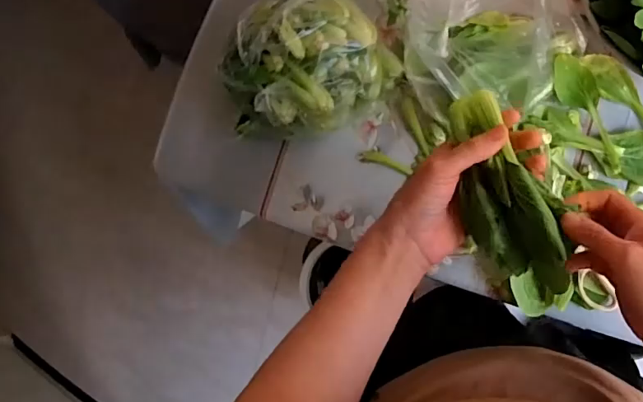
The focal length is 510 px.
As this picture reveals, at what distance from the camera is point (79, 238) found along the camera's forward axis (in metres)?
1.588

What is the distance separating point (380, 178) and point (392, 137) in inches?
2.16

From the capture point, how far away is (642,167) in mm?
522

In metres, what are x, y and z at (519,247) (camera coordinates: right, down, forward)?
(0.166, 0.040, 0.404)

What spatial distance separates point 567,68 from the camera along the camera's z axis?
1.808 feet

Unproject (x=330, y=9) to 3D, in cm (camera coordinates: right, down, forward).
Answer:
(0.1, -22.4, 57.2)

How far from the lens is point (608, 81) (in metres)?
0.546

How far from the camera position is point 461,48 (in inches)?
20.53

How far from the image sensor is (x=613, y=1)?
484 millimetres

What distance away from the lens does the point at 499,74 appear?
52.9 centimetres

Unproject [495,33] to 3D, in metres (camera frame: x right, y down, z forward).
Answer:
(0.206, -0.210, 0.578)

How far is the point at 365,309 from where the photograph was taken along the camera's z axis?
0.397m

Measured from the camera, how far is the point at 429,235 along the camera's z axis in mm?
411
